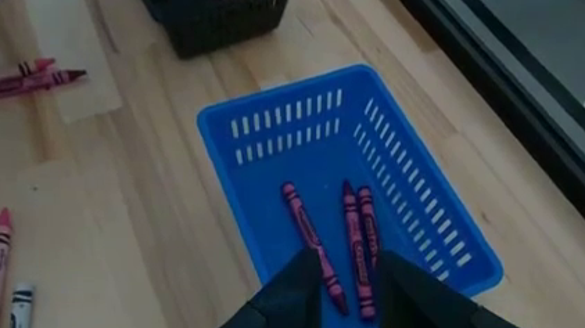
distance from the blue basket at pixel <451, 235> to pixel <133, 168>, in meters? 0.20
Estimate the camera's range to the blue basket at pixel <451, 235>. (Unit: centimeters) 25
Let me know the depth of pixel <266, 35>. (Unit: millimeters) 376
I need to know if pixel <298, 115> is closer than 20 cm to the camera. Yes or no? no
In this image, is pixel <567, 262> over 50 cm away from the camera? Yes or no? no
